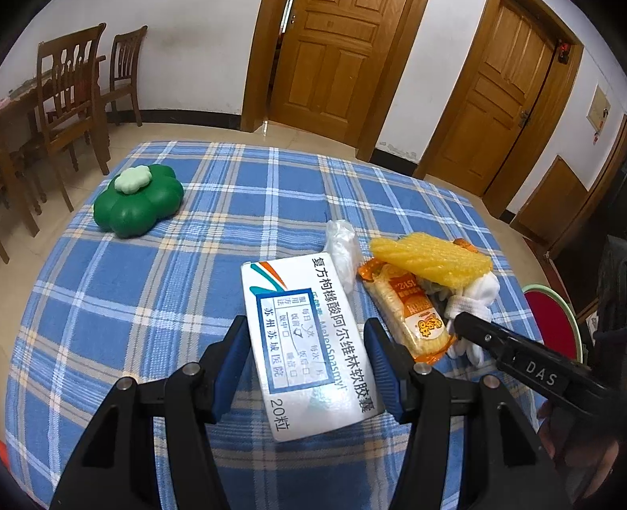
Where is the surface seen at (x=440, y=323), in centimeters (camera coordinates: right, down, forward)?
(9.5, 5.0, 15.9)

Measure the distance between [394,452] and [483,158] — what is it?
232.8cm

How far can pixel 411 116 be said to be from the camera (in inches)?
53.40

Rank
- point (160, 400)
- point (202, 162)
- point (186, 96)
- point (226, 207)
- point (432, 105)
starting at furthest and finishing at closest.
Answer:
point (186, 96) > point (432, 105) > point (202, 162) > point (226, 207) > point (160, 400)

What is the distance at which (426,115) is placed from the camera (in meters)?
1.328

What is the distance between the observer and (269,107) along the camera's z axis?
1.741 metres

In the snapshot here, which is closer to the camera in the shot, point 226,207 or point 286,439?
point 286,439

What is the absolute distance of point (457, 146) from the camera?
1625 millimetres

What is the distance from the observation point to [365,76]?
1.376m

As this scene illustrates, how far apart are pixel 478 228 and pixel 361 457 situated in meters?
0.353

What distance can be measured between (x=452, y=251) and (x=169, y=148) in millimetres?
358

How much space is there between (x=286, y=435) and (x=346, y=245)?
130 mm

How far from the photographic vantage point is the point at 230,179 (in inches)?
9.84

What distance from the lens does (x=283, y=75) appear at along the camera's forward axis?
59.88 inches

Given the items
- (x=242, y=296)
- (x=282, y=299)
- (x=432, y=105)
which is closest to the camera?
(x=282, y=299)

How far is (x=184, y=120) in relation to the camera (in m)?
1.542

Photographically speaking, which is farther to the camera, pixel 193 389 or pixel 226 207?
pixel 226 207

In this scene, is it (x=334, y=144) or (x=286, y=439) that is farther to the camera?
(x=334, y=144)

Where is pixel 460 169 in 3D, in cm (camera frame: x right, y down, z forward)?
(128.9, -75.0, 177.7)

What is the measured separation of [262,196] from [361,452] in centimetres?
23.6

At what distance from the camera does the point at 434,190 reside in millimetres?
356

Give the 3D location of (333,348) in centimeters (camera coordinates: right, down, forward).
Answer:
(0.9, 4.1, 10.2)

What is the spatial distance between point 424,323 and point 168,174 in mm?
260
